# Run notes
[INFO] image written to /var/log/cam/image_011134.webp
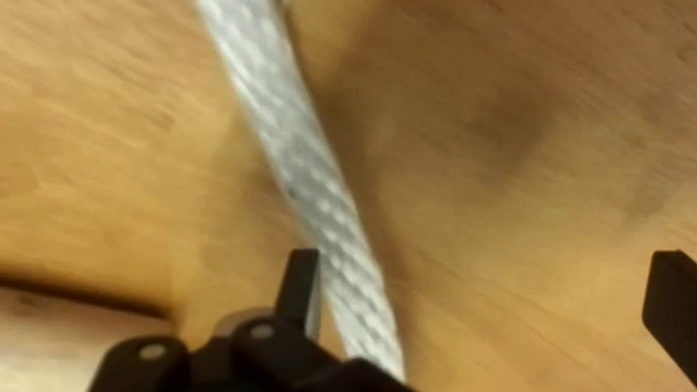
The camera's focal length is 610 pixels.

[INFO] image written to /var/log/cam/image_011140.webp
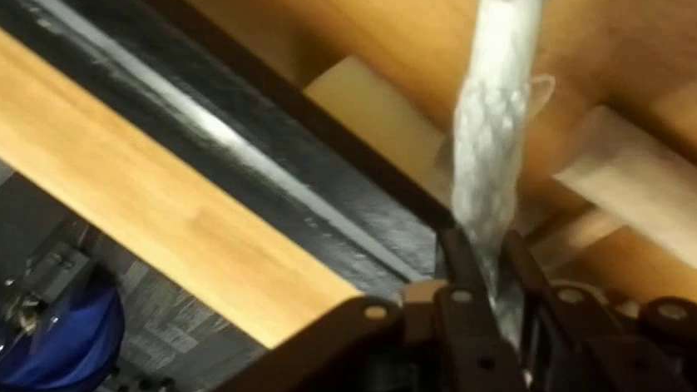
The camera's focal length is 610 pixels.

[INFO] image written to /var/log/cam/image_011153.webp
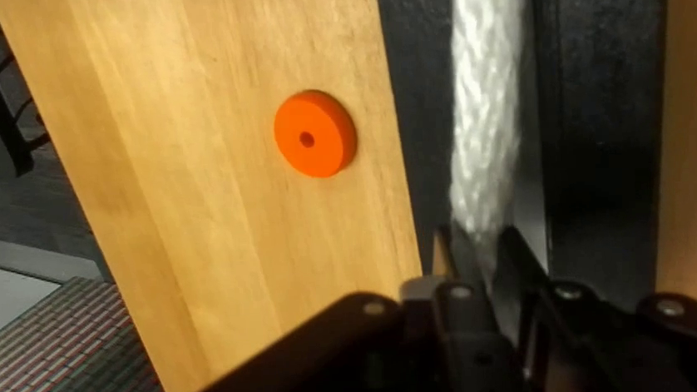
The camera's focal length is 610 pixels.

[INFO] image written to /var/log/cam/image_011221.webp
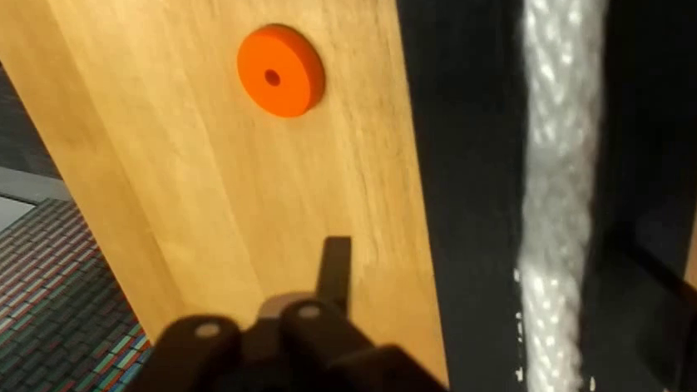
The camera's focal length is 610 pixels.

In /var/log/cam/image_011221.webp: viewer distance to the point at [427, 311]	30.6cm
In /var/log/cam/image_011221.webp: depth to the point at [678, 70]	13.4cm
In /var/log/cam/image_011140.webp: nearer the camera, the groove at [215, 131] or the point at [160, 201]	the groove at [215, 131]
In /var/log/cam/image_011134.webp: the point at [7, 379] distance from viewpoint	16.7cm
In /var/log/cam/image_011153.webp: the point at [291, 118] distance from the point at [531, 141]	12.8cm
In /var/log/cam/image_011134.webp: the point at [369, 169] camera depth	17.8cm
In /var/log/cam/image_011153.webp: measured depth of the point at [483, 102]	14.3cm
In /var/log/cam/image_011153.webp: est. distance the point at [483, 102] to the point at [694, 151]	9.6cm
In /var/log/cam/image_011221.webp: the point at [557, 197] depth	15.5cm
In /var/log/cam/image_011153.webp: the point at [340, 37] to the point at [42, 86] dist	21.0cm
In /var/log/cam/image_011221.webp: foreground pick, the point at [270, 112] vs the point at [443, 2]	the point at [443, 2]
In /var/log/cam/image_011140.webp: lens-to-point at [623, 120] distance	19.9cm
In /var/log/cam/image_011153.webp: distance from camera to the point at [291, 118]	26.3cm
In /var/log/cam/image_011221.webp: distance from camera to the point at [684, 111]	13.9cm
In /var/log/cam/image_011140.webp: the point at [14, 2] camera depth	21.1cm
